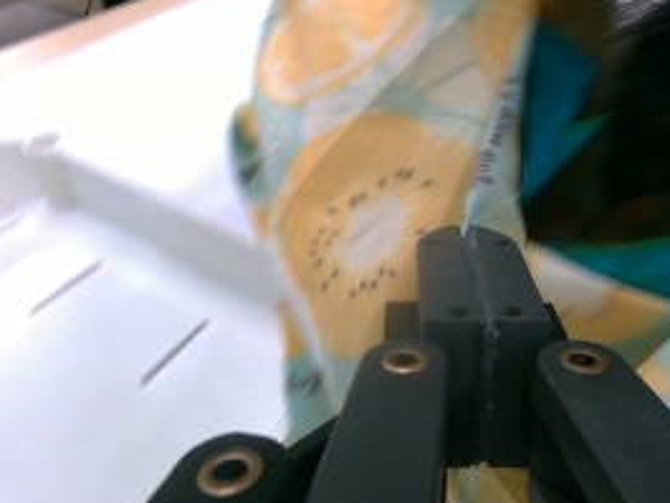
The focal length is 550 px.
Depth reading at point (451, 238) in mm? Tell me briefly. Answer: Roughly 101 mm from the viewpoint.
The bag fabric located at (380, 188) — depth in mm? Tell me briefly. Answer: Roughly 113 mm.
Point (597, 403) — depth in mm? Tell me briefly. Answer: About 61 mm from the camera.
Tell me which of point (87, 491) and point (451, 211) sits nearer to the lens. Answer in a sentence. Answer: Point (451, 211) is closest.
